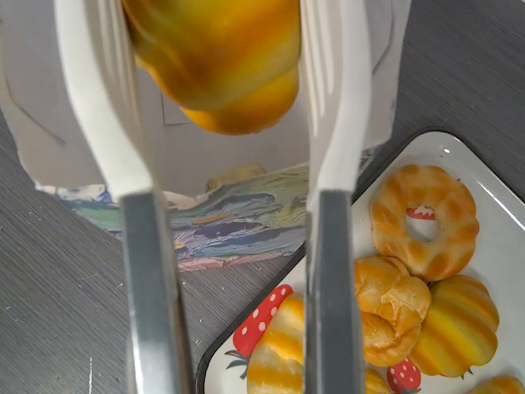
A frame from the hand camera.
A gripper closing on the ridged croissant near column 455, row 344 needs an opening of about 2.5 inches.
